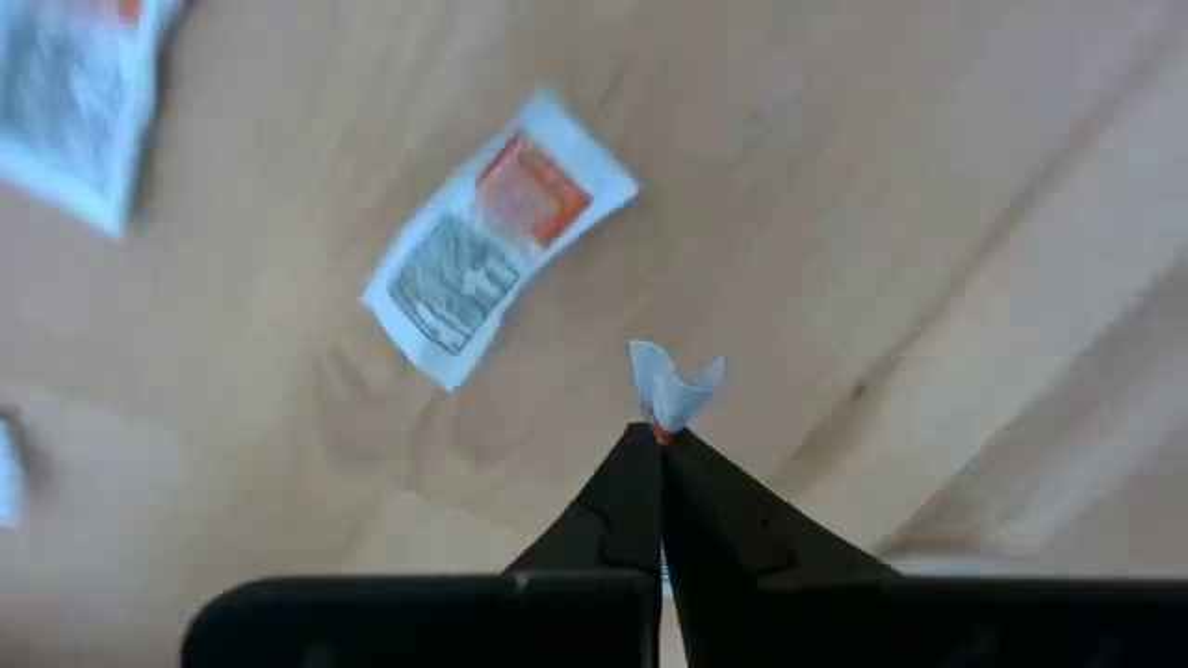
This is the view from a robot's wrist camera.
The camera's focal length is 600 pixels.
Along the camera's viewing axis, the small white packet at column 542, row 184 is twelve centimetres out.
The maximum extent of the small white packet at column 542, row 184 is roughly six centimetres.
